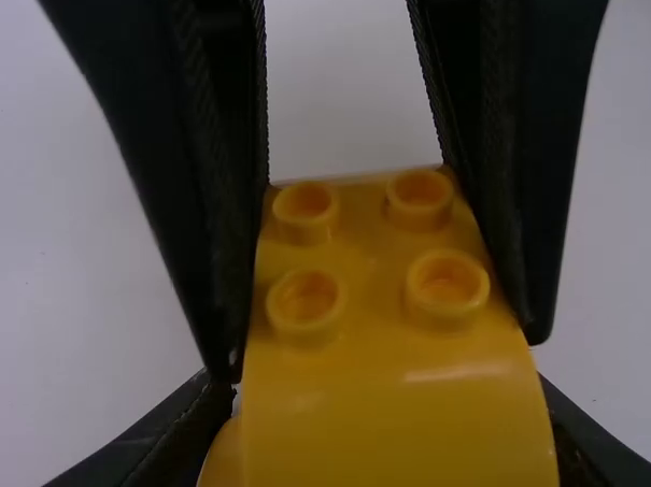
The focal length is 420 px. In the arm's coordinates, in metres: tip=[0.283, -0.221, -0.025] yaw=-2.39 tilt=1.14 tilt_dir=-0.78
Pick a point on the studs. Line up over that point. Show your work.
Studs: pixel (448, 283)
Where the gripper would land: (355, 385)
Offset right in the picture ≈ 0.016 m
Offset up in the picture ≈ -0.003 m
Picture right, in the arm's axes = (cos(yaw), sin(yaw)) = (cos(-2.39), sin(-2.39)) = (-0.731, -0.683)
Picture up, in the arm's axes = (-sin(yaw), cos(yaw)) = (0.683, -0.731)
Move = offset right · picture right + offset up · picture up = 0.016 · (-0.731, -0.683) + (-0.003) · (0.683, -0.731) = (-0.014, -0.009) m
Goal = tip + move = (0.283, -0.221) + (-0.014, -0.009) = (0.269, -0.230) m
Length of the move = √((-0.014)² + (-0.009)²) = 0.017 m
Already lined up (within 0.02 m)? 0.017 < 0.02, so yes
